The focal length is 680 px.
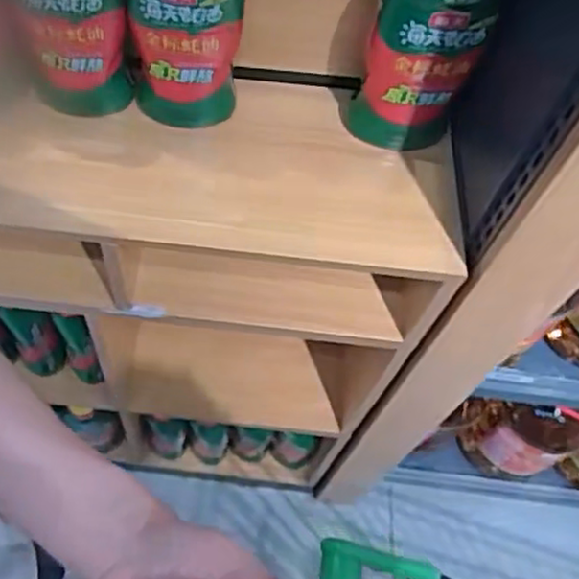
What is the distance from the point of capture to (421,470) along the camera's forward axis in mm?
1401

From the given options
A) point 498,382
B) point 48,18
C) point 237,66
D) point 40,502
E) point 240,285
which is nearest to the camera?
point 40,502

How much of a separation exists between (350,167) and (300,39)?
13.1 centimetres

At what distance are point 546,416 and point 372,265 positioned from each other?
744mm

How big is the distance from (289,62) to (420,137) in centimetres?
14.6

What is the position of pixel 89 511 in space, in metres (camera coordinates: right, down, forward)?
(-0.114, 0.122, 0.399)

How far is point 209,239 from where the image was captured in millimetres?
585

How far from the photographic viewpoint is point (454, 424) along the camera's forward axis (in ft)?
4.139

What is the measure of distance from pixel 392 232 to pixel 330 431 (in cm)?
53.9

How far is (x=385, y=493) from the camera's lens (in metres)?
1.488

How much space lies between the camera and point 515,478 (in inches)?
54.97

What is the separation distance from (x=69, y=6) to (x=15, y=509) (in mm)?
368

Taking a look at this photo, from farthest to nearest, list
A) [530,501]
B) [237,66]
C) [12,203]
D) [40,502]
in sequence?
[530,501] → [237,66] → [12,203] → [40,502]

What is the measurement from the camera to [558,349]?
110.7 cm

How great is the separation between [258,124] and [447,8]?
0.708 feet

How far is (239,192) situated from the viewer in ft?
1.982

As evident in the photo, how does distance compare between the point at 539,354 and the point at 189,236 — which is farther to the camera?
the point at 539,354

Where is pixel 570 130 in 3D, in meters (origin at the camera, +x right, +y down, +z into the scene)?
(0.176, -0.102, 0.441)

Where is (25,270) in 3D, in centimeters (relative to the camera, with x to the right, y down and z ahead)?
(-28.6, -2.1, 71.6)

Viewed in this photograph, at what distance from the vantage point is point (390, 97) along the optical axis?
23.24 inches

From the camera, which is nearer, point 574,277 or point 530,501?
point 574,277

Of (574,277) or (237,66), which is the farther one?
(237,66)

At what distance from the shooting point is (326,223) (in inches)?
23.84
